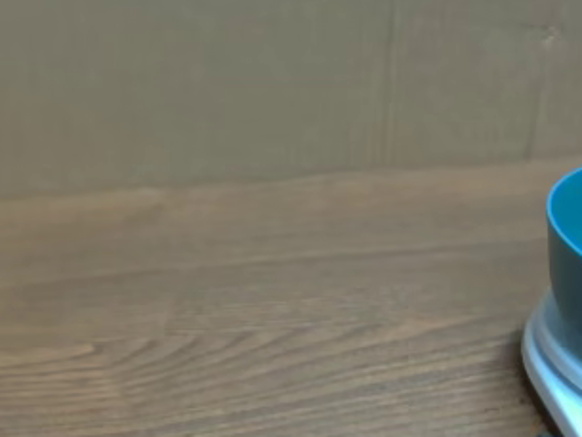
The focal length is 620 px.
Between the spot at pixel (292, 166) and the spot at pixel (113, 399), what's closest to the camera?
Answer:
the spot at pixel (113, 399)
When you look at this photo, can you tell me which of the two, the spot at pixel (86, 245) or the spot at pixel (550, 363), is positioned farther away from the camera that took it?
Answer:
the spot at pixel (86, 245)
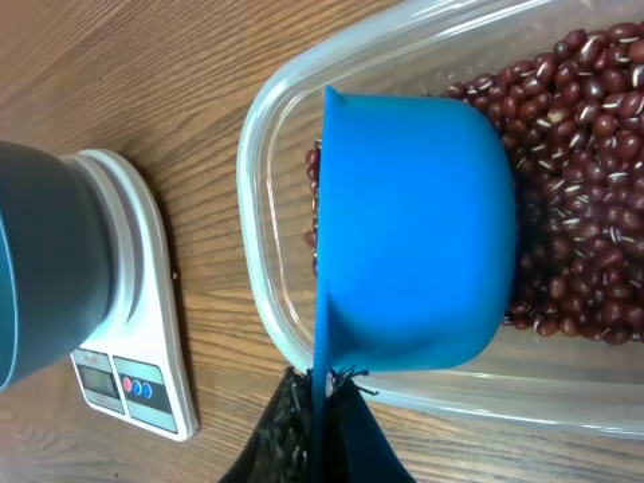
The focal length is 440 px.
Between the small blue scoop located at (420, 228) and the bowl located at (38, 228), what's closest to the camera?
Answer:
the small blue scoop
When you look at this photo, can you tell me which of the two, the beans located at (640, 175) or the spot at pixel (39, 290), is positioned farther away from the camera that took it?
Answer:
the spot at pixel (39, 290)
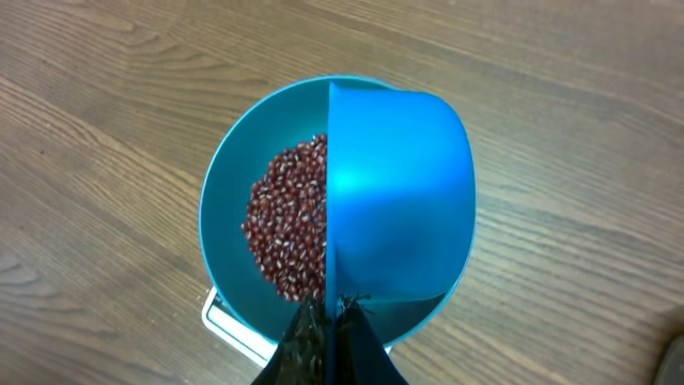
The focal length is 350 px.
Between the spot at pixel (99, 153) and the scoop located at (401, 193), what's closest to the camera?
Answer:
the scoop located at (401, 193)
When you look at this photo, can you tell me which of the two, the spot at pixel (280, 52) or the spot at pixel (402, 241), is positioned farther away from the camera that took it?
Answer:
the spot at pixel (280, 52)
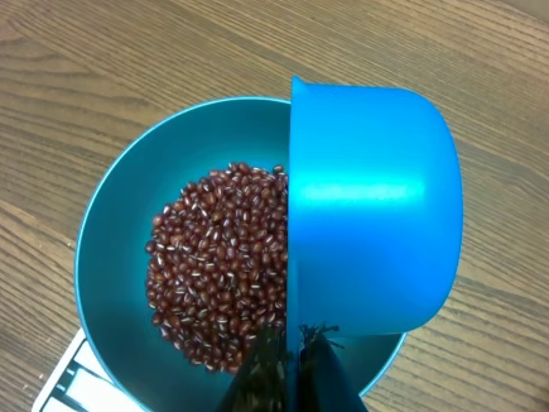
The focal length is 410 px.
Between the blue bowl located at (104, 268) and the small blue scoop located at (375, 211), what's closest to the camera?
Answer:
the small blue scoop
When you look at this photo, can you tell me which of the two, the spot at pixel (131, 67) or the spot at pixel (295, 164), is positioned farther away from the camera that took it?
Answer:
the spot at pixel (131, 67)
